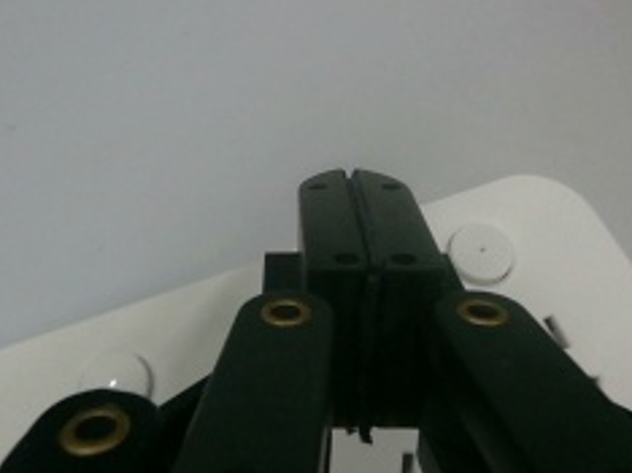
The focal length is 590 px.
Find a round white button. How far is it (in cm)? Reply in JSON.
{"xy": [482, 250], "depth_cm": 13.5}
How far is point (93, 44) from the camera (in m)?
0.21
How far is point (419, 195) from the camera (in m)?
0.18
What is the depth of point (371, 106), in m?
0.20
